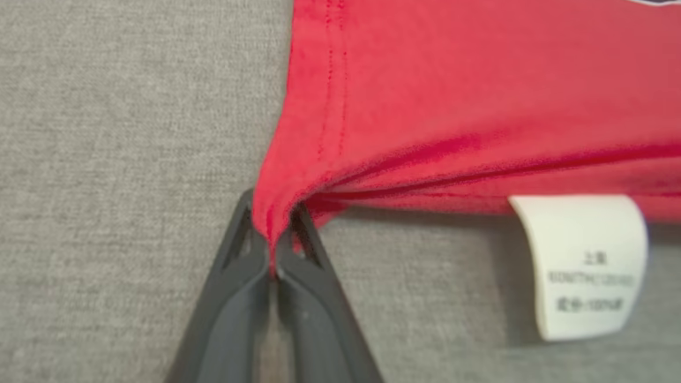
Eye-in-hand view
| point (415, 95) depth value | 13.1 cm. |
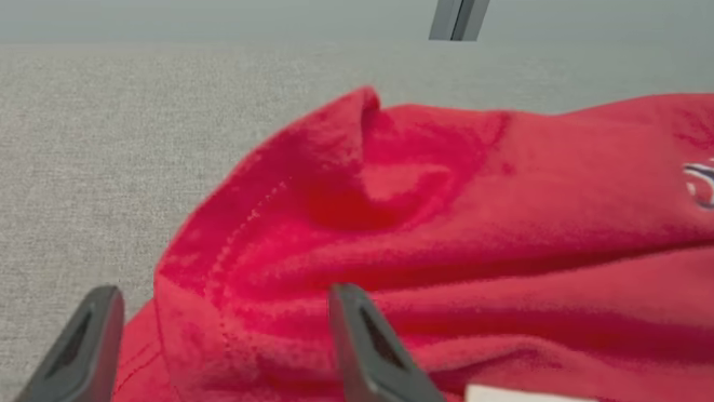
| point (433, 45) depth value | 37.7 cm. |
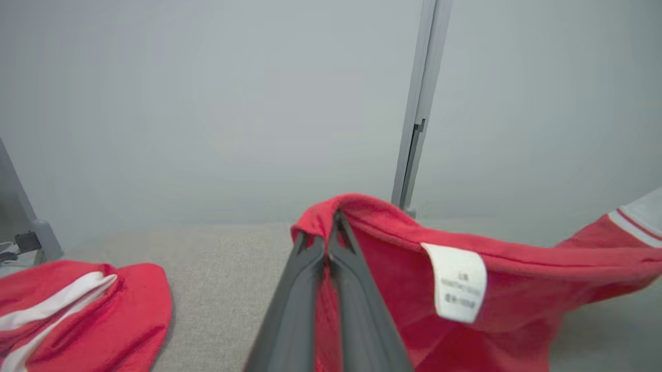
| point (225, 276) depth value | 30.0 cm. |
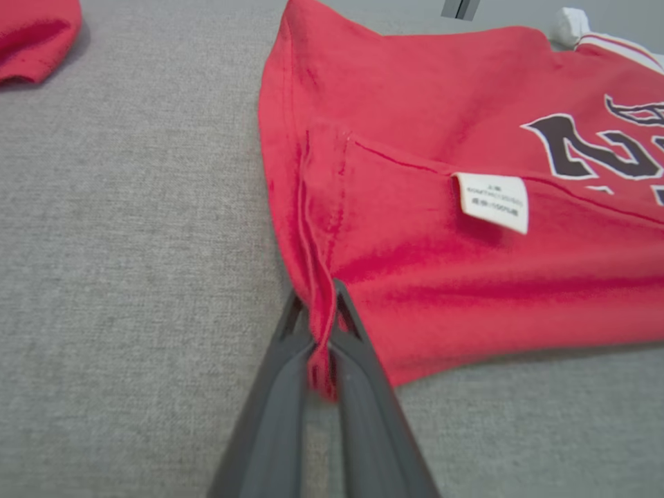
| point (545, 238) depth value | 13.8 cm. |
